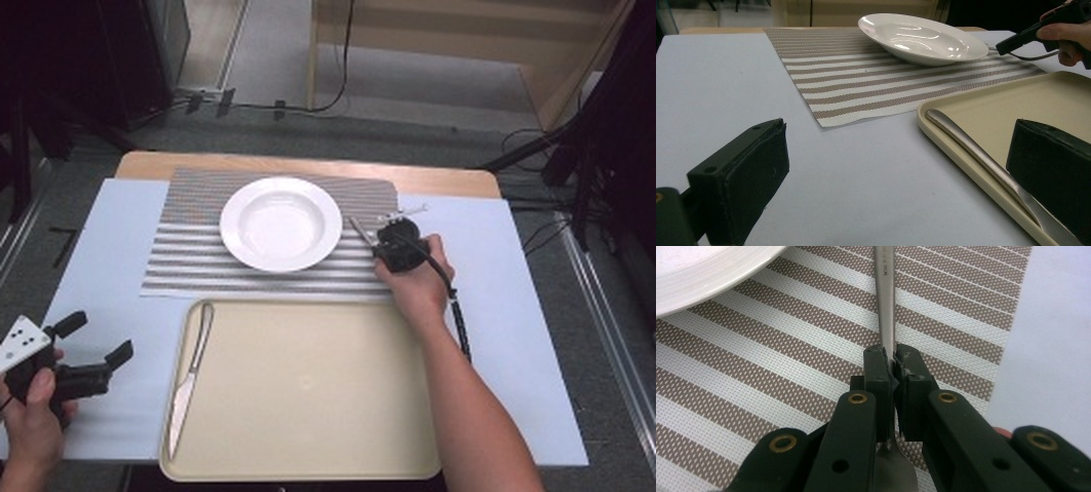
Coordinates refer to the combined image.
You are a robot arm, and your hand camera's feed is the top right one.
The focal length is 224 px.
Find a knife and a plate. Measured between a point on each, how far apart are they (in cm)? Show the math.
Knife: pixel (985, 165), depth ≈ 18.2 cm
Plate: pixel (923, 38), depth ≈ 42.5 cm
Difference across the image ≈ 19.7 cm
Depth difference = 42.5 - 18.2 = 24.3 cm
Total distance = sqrt(difference across the image^2 + depth difference^2) = sqrt(19.7^2 + 24.3^2) = 31.3 cm
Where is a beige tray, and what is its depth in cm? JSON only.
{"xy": [1067, 97], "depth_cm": 32.9}
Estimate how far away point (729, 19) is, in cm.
233.5
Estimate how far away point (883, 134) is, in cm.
20.5
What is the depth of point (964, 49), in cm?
37.1
